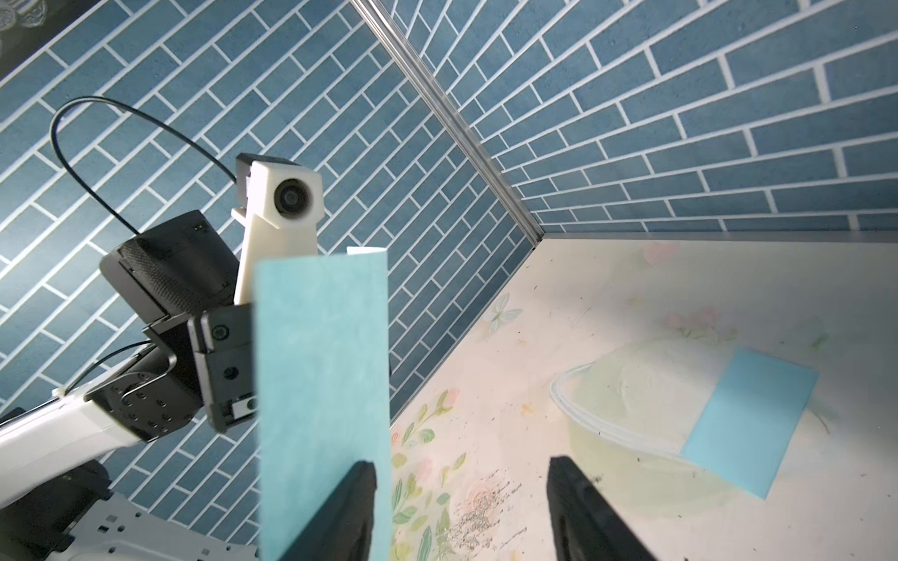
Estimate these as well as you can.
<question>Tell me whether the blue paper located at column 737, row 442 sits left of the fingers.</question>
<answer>no</answer>
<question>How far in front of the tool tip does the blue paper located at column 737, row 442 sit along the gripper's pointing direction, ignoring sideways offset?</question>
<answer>13.8 cm</answer>
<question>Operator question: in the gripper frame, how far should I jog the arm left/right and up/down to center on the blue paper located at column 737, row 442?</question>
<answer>right by 25.6 cm; down by 15.5 cm</answer>
